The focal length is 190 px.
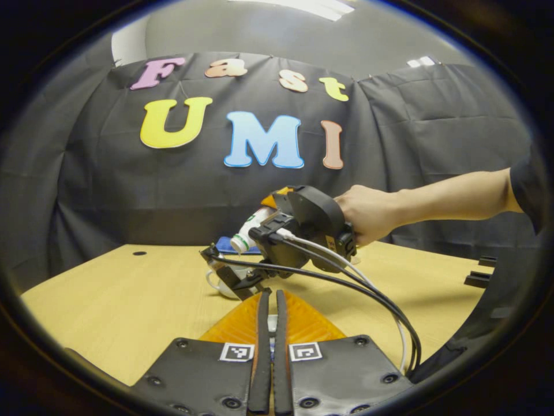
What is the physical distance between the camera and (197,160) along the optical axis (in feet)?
2.45

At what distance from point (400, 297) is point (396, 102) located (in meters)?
1.21

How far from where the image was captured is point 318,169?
0.94m

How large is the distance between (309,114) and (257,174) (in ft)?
1.71

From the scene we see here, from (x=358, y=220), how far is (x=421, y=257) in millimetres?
611

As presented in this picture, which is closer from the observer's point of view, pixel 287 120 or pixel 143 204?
pixel 143 204

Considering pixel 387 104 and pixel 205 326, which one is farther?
pixel 387 104

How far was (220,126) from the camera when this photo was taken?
0.78 metres

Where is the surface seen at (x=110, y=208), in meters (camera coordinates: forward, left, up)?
(0.615, 0.799, 0.003)

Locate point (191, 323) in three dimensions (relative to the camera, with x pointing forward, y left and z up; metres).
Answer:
(0.233, 0.146, -0.228)

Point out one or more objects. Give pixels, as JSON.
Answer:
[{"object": "bottle", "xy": [242, 236]}, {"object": "teapot", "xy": [221, 283]}]

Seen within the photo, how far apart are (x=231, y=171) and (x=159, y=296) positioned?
2.092 feet

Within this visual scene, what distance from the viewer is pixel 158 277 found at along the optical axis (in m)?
0.40

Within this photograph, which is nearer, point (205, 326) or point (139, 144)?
point (205, 326)

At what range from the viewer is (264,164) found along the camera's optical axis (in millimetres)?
836

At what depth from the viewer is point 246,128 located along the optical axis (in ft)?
2.66

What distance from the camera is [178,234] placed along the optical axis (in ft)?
2.45

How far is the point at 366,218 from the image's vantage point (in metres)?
0.22
